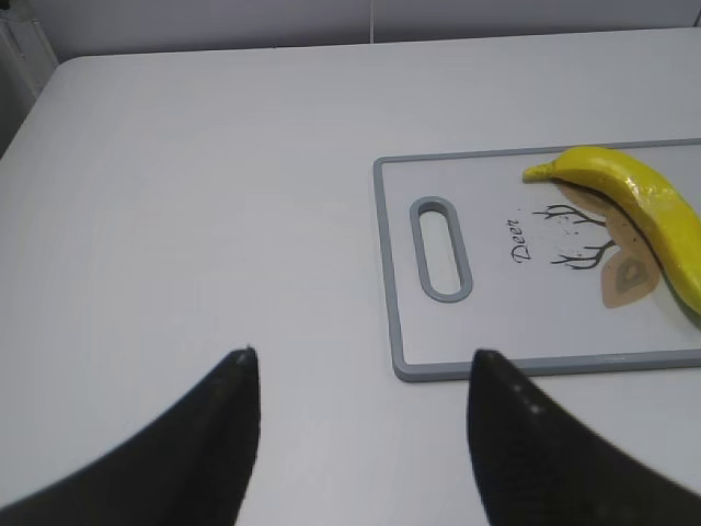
I need the approach-axis distance from the fingertips to the board at (x=563, y=289). 273 mm
Must the end effector translate rightward to align with the board at (x=563, y=289)? Answer yes or no. yes
